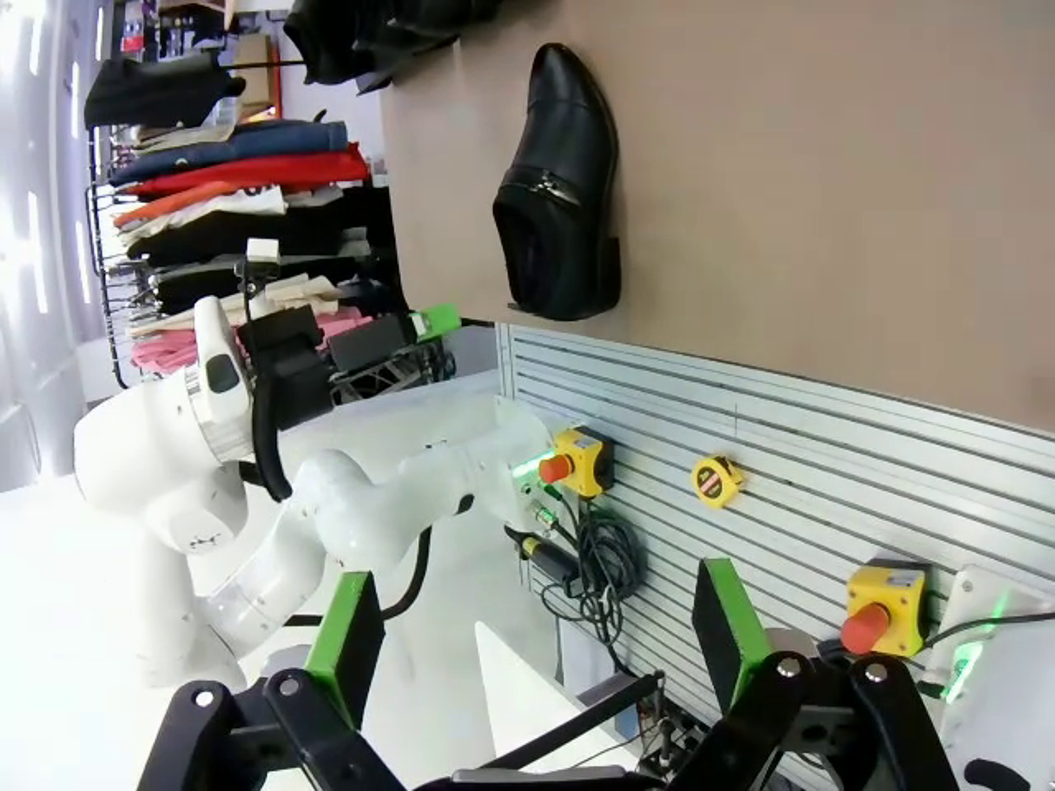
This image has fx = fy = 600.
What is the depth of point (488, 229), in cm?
74.4
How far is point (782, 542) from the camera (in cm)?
63.8
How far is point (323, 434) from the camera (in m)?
1.865
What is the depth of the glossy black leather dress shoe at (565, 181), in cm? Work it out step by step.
True size ~ 9.9 cm
Edge pixels: (502, 183), (611, 180)
Size in pixels = sqrt((611 - 502)**2 + (183 - 180)**2) = 109 px
Distance = focal length * true size / size in pixels = 600 * 9.9 / 109 = 54.5 cm
